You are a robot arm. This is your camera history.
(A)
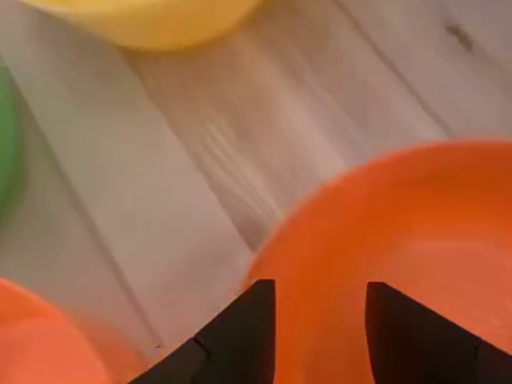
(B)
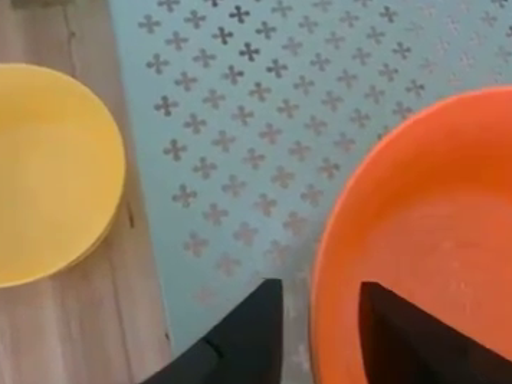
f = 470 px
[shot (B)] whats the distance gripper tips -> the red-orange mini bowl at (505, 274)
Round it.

0.07 metres.

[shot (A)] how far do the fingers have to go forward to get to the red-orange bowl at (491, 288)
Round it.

0.03 metres.

